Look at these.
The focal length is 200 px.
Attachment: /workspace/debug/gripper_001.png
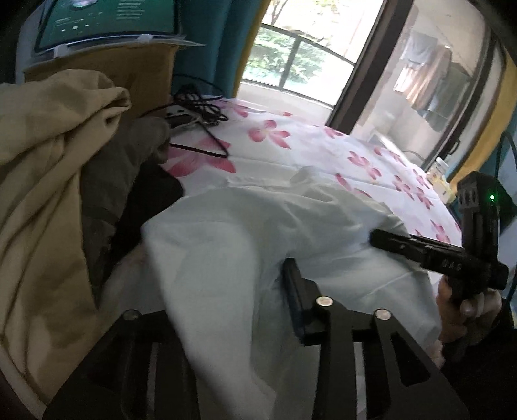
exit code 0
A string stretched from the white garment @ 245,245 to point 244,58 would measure 15.0 inches.
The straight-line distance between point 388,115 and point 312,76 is 42.0 inches.
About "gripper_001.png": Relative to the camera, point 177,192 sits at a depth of 6.8 inches.
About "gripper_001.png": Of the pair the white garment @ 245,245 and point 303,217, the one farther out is point 303,217.
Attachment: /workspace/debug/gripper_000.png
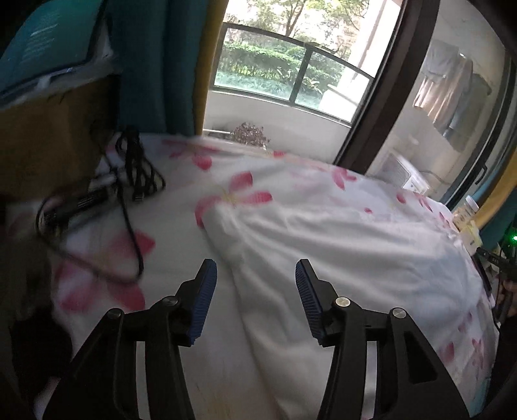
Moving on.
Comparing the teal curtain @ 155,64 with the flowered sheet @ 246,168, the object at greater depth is the flowered sheet.
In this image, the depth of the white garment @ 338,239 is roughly 9.4 inches.
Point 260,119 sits 63.0 inches from the camera.
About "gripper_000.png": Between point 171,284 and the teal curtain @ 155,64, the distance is 9.8 inches.
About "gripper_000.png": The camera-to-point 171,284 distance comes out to 5.7 inches.
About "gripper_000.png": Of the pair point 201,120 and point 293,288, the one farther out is point 201,120.
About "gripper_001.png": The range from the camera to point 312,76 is 65.1 inches.
